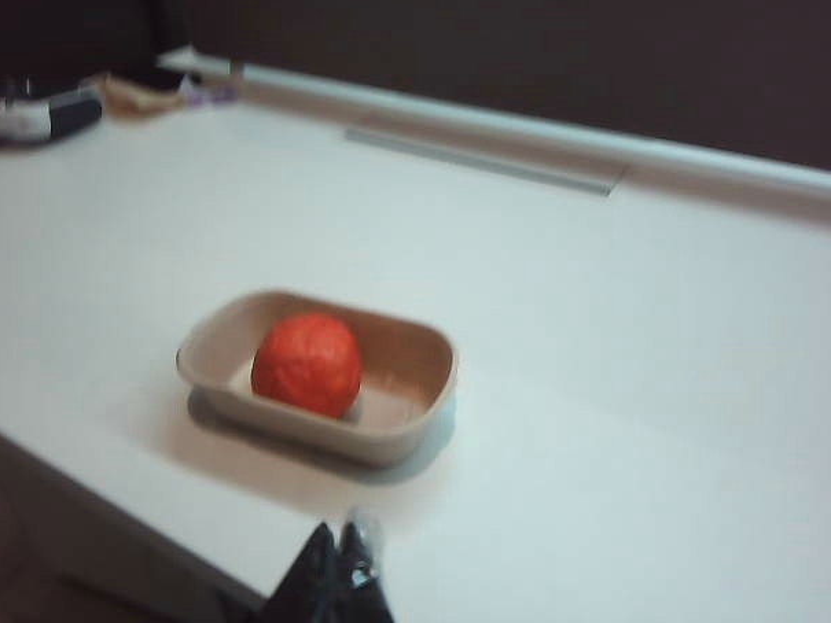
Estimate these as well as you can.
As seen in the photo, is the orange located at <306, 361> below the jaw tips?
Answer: No.
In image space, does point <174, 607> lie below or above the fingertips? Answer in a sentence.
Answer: Point <174, 607> appears below the fingertips in the picture.
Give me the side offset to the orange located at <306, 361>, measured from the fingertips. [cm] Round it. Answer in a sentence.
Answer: The lateral move that lines the hand up with the orange located at <306, 361> is 5 cm to the left.
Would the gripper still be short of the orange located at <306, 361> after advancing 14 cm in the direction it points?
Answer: yes
